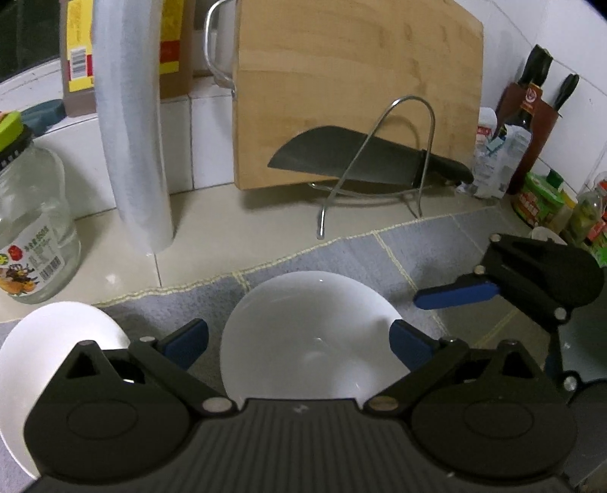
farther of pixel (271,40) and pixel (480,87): pixel (480,87)
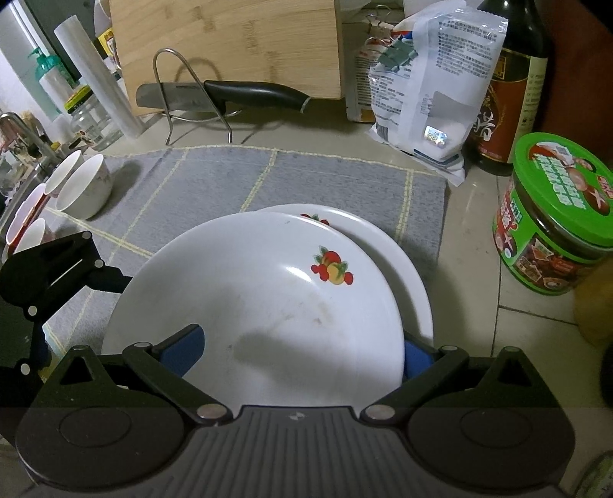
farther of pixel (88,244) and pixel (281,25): pixel (281,25)
